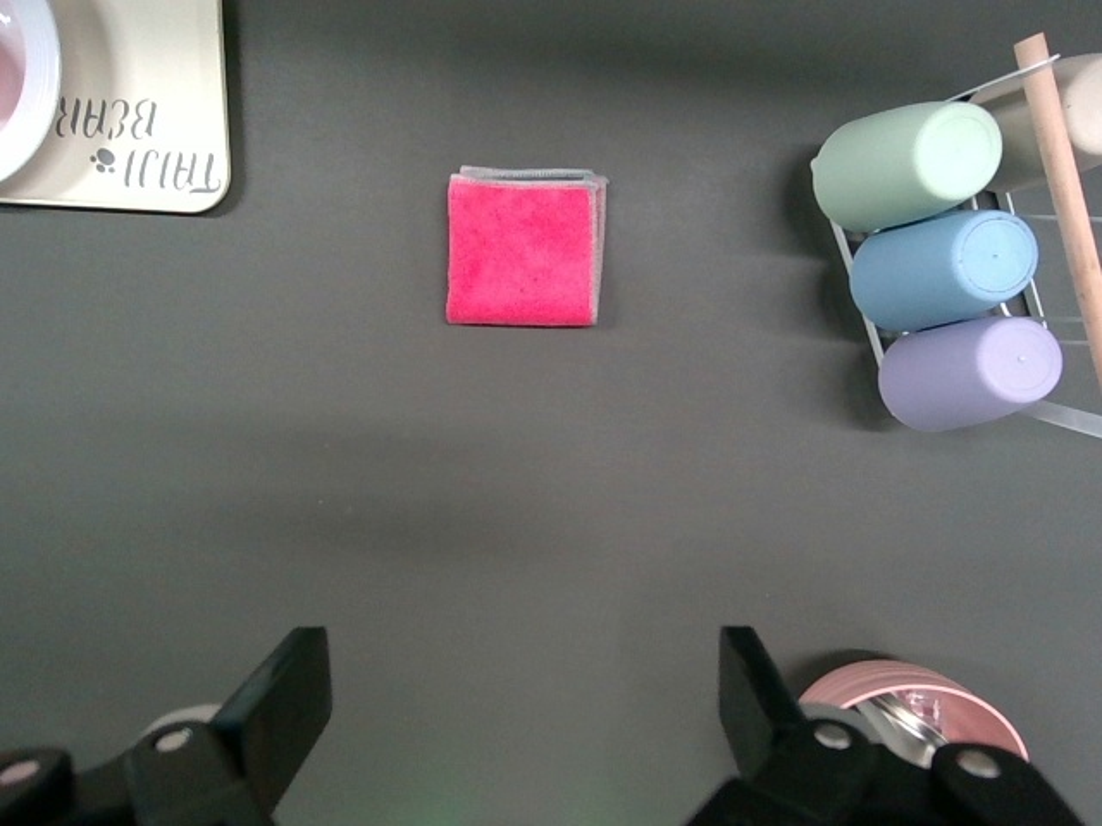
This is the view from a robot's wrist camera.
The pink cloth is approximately 11.8 centimeters in width.
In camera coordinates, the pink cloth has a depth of 51.6 centimeters.
